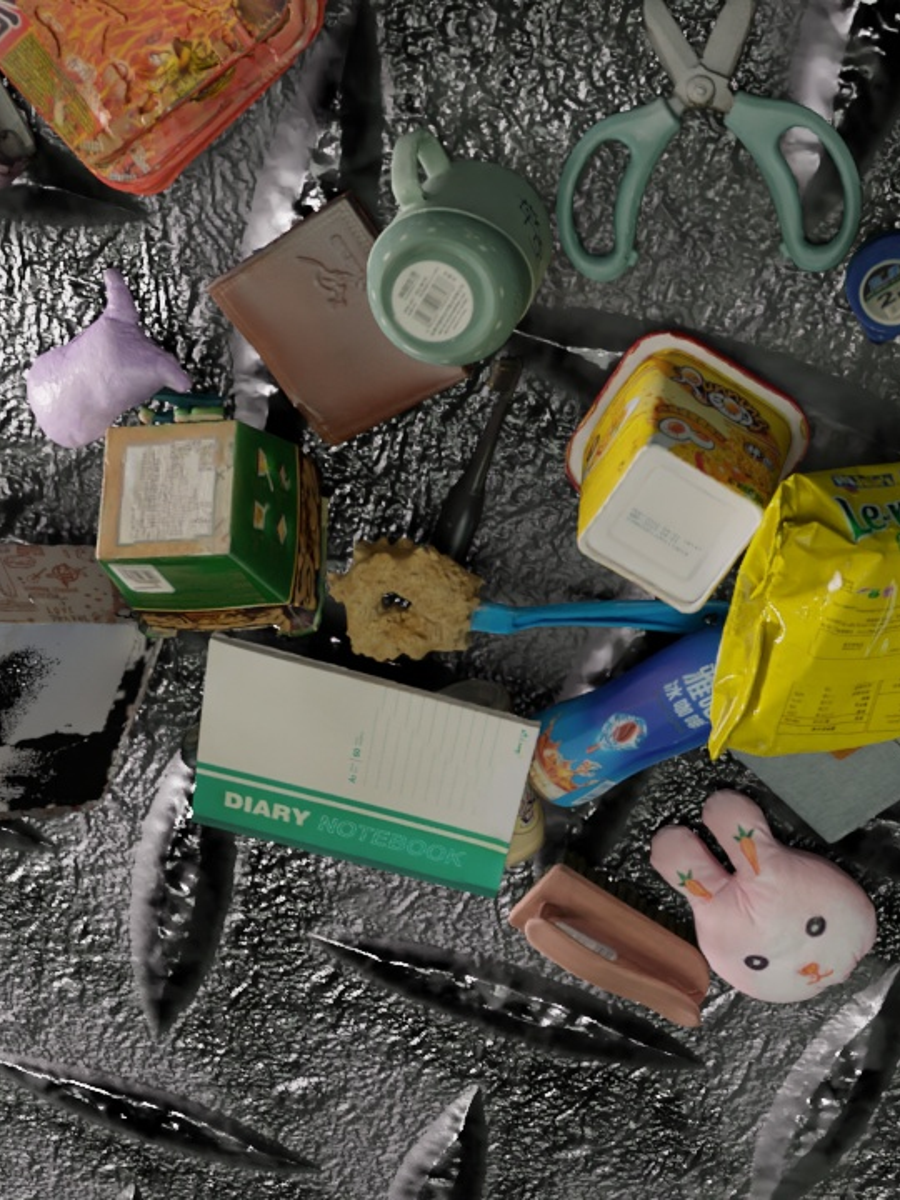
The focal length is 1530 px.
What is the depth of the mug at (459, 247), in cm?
79.3
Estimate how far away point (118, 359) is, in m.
0.89
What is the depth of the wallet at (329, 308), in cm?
86.8
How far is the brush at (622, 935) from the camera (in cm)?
104.3
